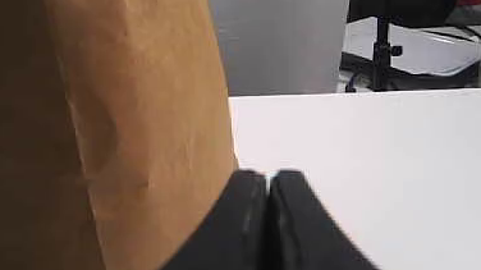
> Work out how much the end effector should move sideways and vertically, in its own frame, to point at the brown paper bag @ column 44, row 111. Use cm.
Left 8.7 cm and down 3.1 cm
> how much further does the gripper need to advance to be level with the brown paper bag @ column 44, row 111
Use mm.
Around 135 mm
